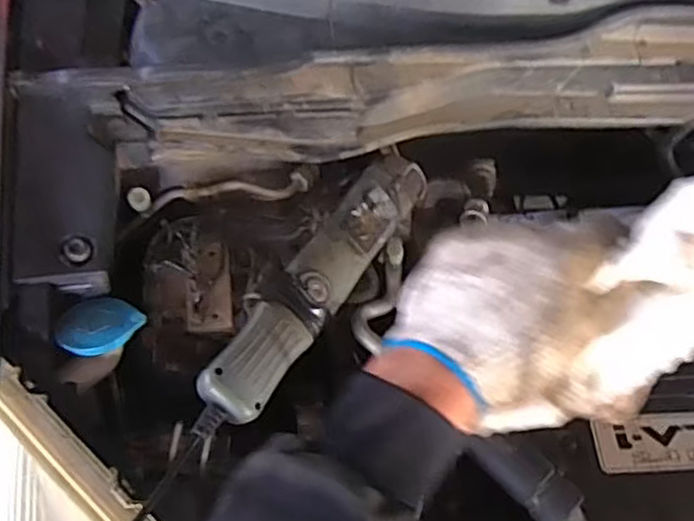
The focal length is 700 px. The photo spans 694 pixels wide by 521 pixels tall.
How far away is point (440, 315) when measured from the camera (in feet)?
1.302

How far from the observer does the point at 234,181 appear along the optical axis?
67.1 centimetres

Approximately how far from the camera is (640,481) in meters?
0.643

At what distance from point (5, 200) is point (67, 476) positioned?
24.4 centimetres

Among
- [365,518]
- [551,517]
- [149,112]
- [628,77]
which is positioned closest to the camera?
[365,518]

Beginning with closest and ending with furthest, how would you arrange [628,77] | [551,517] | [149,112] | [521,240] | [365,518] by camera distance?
[365,518]
[521,240]
[551,517]
[149,112]
[628,77]

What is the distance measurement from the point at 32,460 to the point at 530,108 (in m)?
0.542

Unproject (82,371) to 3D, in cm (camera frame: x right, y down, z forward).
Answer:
(-21.0, 8.8, 53.4)

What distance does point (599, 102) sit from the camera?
2.365 ft

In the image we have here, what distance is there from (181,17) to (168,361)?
325 millimetres

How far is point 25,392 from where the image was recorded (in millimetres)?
493

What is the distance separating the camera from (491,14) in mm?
659

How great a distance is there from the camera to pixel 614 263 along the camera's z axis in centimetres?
39.4

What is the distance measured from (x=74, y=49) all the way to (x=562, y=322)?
20.68 inches

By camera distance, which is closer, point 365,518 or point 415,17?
point 365,518

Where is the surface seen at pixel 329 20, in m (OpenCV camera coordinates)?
(-0.019, -0.222, 0.671)

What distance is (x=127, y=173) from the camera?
0.641 m

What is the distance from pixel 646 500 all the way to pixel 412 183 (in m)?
0.359

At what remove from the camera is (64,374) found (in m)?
0.542

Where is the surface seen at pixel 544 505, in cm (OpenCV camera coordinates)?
(15.0, 19.0, 54.0)

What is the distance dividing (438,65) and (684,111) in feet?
0.922
